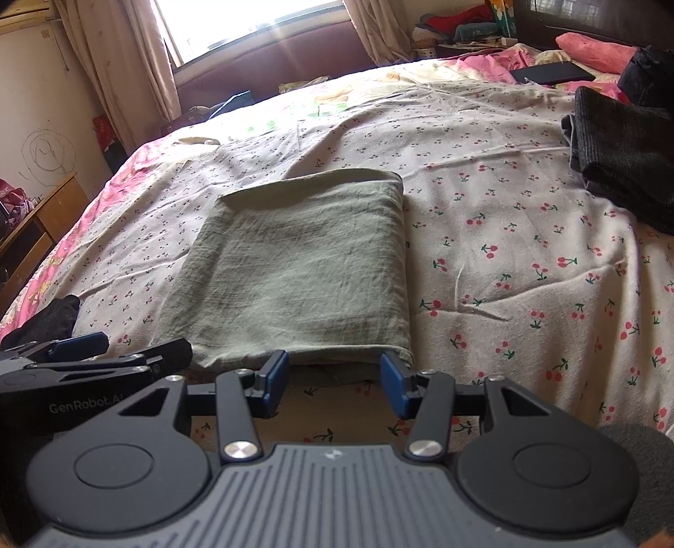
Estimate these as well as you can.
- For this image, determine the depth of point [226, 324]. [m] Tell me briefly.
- Roughly 0.231 metres.
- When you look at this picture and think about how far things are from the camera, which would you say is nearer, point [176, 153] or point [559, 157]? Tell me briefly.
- Point [559, 157], I think.
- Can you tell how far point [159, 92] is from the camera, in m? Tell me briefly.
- It's about 1.673 metres away.
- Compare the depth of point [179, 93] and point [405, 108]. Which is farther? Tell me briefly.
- I think point [179, 93].
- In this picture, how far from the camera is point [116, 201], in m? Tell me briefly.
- Estimated at 0.715 metres.
